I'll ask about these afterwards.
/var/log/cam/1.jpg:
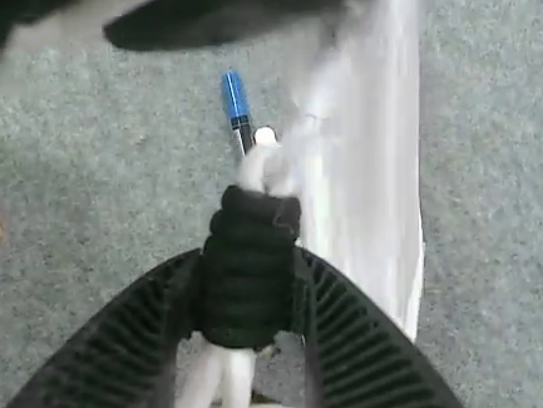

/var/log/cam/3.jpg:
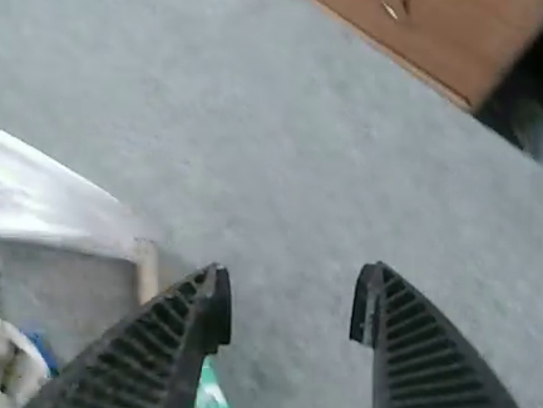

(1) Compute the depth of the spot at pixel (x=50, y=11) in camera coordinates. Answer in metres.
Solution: The distance from the camera to the spot at pixel (x=50, y=11) is 0.425 m.
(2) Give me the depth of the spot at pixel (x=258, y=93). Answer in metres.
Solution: The camera is separated from the spot at pixel (x=258, y=93) by 0.426 m.
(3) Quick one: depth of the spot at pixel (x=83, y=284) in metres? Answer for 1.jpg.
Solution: From the lens, the spot at pixel (x=83, y=284) is about 0.295 m away.
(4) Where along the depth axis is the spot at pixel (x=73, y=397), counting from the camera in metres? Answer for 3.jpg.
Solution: From the lens, the spot at pixel (x=73, y=397) is about 0.089 m away.
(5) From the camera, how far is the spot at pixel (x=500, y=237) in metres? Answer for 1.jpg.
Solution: Looking through the camera, the spot at pixel (x=500, y=237) is about 0.338 m away.
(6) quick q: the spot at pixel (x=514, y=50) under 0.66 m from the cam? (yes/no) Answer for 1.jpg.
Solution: yes
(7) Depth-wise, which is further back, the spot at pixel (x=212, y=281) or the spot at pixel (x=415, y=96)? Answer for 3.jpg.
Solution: From the camera's viewpoint, the farther of the spot at pixel (x=212, y=281) and the spot at pixel (x=415, y=96) is the spot at pixel (x=415, y=96).
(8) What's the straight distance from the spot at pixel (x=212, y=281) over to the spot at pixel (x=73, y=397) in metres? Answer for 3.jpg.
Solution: In the real scene, the spot at pixel (x=212, y=281) and the spot at pixel (x=73, y=397) are separated by 0.042 m, point to point.
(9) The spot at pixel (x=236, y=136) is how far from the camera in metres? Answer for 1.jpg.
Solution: The camera sees the spot at pixel (x=236, y=136) at a depth of 0.311 m.
